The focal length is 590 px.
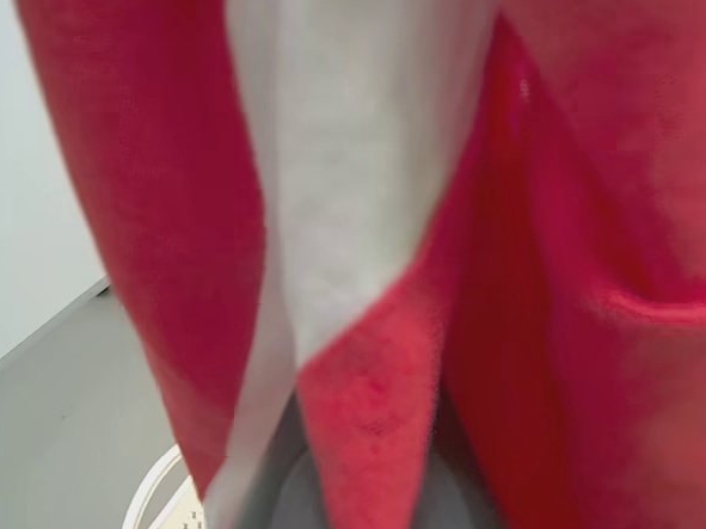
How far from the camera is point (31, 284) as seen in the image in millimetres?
794

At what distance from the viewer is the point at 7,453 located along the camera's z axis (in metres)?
0.743

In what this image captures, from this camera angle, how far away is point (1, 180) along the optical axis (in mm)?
730

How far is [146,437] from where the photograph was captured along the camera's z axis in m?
0.740

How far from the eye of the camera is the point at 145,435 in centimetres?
74.4
